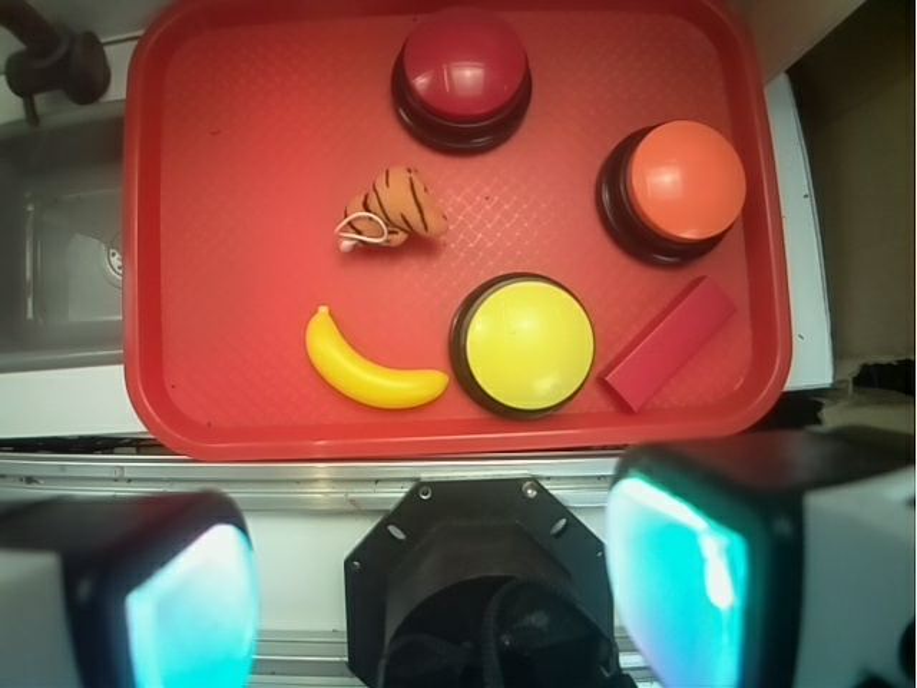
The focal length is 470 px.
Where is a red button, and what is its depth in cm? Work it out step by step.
Location: (466, 65)
Edge pixels: (404, 64), (526, 64)
Span in pixels = 526 - 404 = 122 px
True span ≈ 7.0 cm
Distance from the camera = focal length × true span / span in pixels = 470 × 7.0 / 122 = 27.0 cm
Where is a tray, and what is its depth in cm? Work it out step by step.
Location: (262, 122)
Edge pixels: (125, 230), (781, 230)
Span in pixels = 781 - 125 = 656 px
True span ≈ 40.6 cm
Distance from the camera = focal length × true span / span in pixels = 470 × 40.6 / 656 = 29.1 cm
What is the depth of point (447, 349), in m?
0.286
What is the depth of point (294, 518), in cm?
27.8
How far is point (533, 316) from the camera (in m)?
0.256
